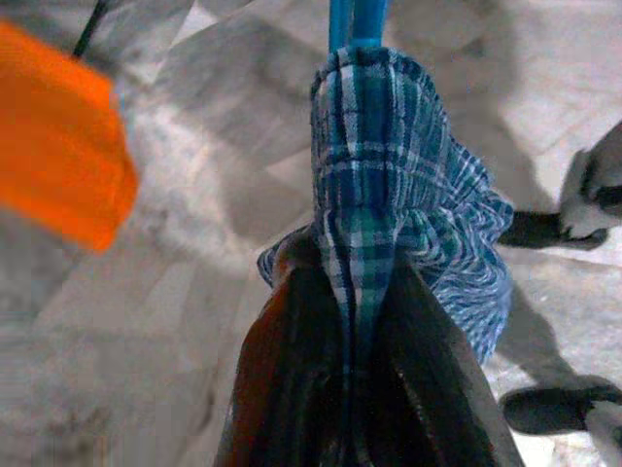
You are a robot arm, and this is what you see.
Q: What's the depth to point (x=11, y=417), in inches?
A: 34.9
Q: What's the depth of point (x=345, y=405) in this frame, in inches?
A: 2.6
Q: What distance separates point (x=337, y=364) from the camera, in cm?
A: 6.1
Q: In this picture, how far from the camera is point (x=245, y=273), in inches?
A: 32.2
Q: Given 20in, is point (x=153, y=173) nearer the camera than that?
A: No
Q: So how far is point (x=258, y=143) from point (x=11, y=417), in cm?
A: 83.5
